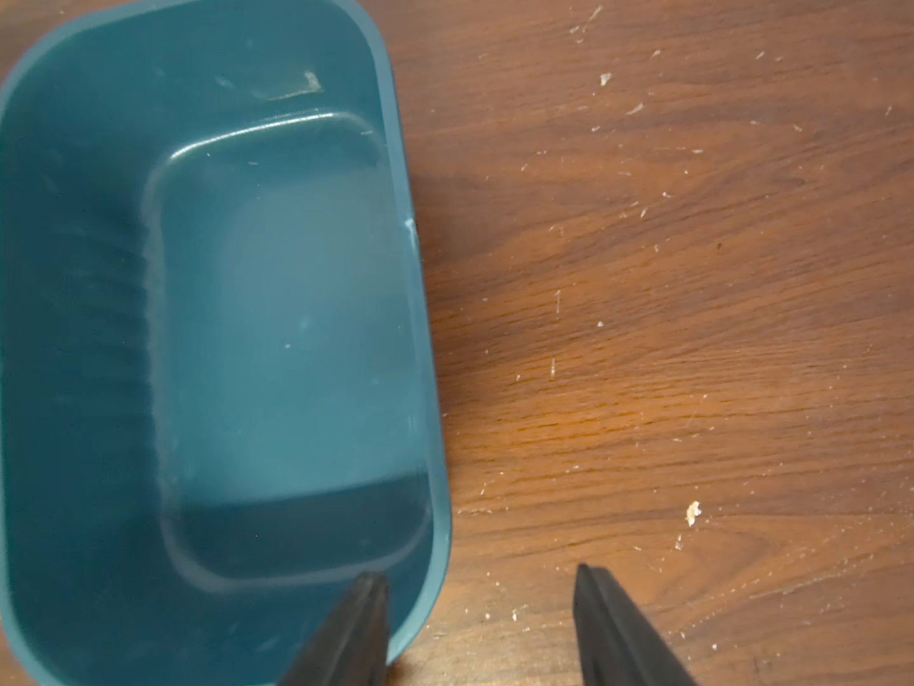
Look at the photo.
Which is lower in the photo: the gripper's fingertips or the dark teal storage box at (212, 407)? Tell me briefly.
In the photo, the gripper's fingertips appear lower than the dark teal storage box at (212, 407).
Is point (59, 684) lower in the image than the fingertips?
Yep.
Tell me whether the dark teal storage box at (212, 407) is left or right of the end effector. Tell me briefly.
Hmm, left.
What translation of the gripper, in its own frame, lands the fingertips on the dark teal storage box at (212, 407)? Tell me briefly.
Move the gripper 0.127m to the left, 0.031m down and 0.117m forward.
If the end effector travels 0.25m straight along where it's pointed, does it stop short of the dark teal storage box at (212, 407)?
nope
